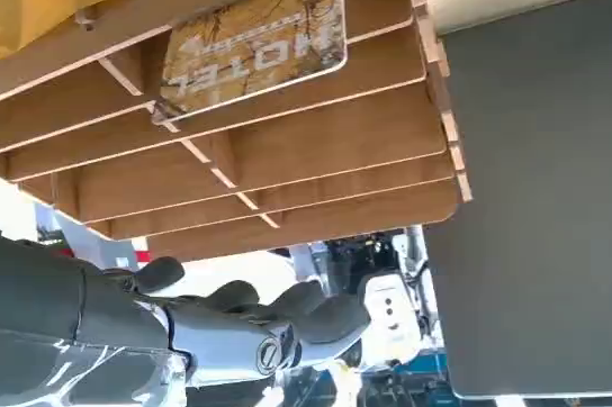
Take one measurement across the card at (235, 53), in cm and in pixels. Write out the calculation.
Actual size ≈ 5.3 cm
Opposite edges: (160, 85), (343, 10)
Size in the image = √((343 − 160)² + (85 − 10)²) = 198 px
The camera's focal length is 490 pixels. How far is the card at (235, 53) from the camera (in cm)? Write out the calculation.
Distance from the camera = focal length × actual size ÷ size in the image = 490 × 5.3 ÷ 198 = 13.1 cm
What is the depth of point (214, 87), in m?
0.12
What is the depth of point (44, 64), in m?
0.17
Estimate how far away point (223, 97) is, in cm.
12.1
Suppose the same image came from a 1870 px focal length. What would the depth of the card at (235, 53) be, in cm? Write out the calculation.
Distance from the camera = focal length × actual size ÷ size in the image = 1870 × 5.3 ÷ 198 = 50.1 cm
